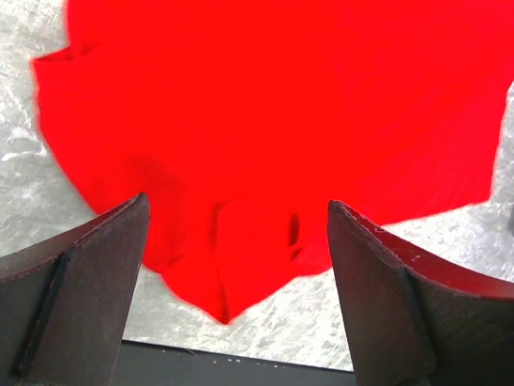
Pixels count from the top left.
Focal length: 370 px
Camera-to-cloth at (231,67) range? [centimetres]
27.3 centimetres.
Sideways adjustment for the cloth? [centimetres]
Left: 1.2 centimetres.
